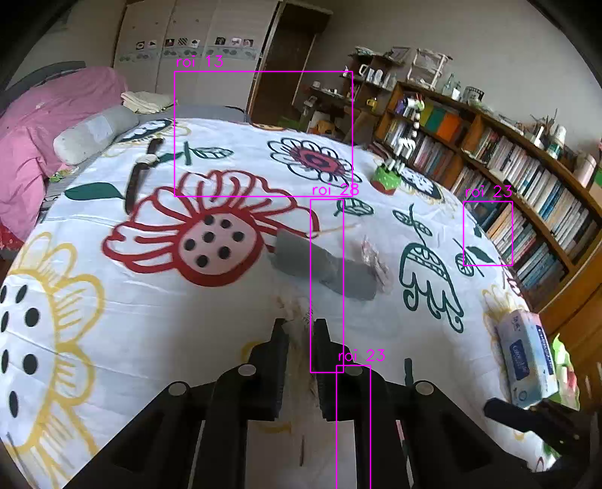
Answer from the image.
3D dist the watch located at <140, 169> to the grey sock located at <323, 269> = 223 mm
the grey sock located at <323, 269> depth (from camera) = 171 mm
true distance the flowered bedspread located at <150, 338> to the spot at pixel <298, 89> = 5288 mm
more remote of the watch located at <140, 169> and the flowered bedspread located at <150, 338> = The watch
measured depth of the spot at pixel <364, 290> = 176 mm
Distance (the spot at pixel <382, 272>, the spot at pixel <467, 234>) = 326 mm
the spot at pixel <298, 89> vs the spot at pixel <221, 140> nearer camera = The spot at pixel <221, 140>
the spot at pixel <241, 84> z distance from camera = 2426 mm
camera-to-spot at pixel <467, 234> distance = 369 mm
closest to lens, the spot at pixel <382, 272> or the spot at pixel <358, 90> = The spot at pixel <382, 272>
